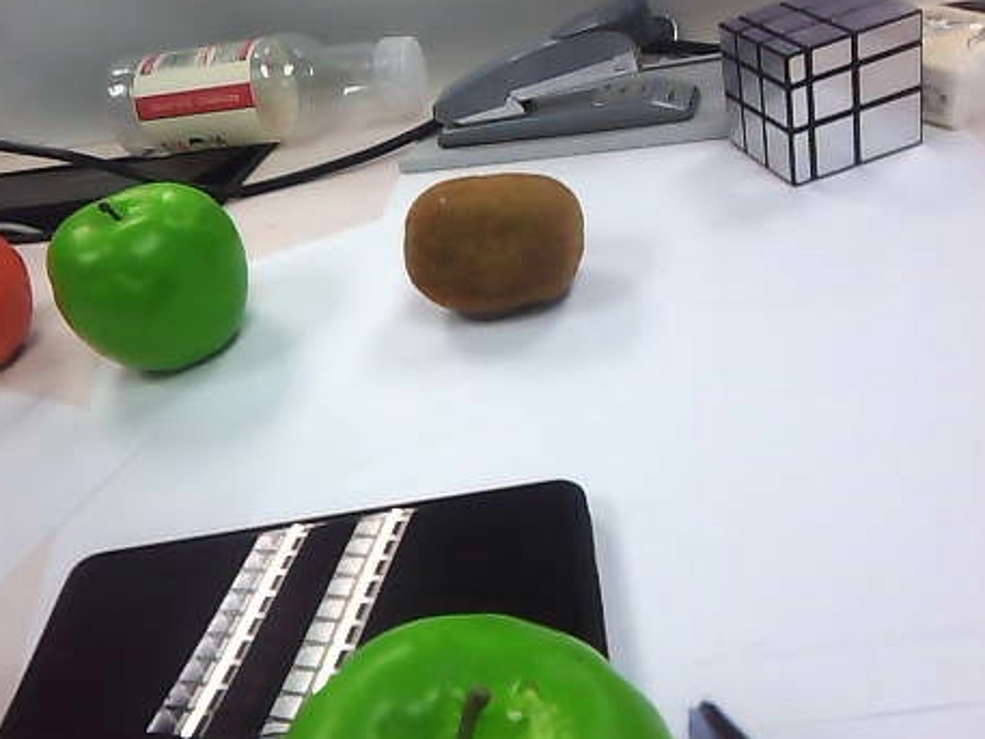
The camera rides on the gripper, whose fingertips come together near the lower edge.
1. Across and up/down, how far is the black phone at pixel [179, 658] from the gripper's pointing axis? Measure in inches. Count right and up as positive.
(-2.1, -5.5)
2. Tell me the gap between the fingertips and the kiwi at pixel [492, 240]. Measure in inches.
11.0
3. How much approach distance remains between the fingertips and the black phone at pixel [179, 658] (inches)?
4.8
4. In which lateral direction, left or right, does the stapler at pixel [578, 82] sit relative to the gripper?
right
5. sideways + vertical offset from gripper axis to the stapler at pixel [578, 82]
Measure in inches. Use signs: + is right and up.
(3.6, -2.7)
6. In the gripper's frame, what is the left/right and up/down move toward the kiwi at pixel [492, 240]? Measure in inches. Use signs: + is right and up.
(1.5, -3.1)
